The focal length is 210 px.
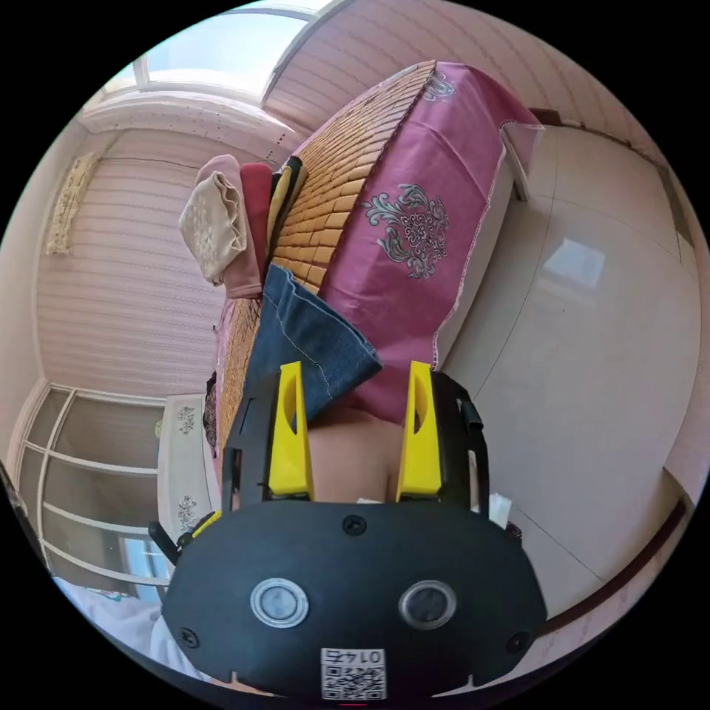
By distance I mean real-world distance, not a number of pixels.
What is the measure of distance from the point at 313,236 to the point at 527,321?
0.583 m

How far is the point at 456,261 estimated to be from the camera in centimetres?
32.1

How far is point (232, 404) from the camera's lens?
74.3 centimetres

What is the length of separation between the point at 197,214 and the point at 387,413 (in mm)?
631

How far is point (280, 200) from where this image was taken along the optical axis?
1.264 ft

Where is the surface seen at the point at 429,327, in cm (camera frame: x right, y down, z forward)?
(13.4, -6.7, 37.2)

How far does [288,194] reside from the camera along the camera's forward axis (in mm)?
389

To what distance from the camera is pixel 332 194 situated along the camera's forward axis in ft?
0.799

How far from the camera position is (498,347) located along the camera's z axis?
0.526 metres

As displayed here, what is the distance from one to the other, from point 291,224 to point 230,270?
17.2cm

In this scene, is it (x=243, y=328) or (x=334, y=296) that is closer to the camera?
(x=334, y=296)

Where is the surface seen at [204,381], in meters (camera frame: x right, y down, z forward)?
(-1.858, 0.220, 2.108)

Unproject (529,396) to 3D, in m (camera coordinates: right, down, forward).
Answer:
(0.469, 0.092, 0.447)

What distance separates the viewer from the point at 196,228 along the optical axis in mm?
367

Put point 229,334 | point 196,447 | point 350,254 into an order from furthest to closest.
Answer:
point 196,447 → point 229,334 → point 350,254

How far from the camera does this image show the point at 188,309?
166.9cm

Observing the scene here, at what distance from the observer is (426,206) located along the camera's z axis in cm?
22.8

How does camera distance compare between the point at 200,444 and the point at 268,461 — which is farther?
the point at 200,444

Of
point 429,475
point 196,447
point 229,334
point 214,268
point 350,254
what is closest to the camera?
point 429,475

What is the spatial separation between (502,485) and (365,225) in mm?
719

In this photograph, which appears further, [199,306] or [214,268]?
[199,306]

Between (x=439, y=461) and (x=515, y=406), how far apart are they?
0.589m

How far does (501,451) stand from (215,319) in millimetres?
2510
